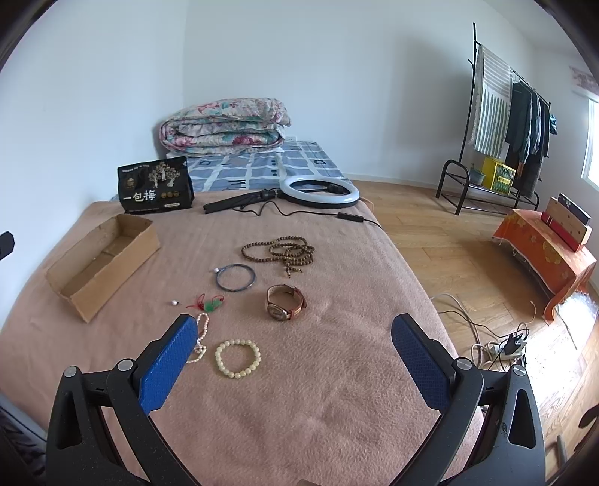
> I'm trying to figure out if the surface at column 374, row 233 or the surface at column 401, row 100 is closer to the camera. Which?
The surface at column 374, row 233.
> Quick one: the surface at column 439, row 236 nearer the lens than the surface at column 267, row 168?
No.
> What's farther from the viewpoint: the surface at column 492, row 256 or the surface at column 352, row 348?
The surface at column 492, row 256.
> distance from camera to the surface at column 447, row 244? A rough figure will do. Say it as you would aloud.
One hundred twelve centimetres.
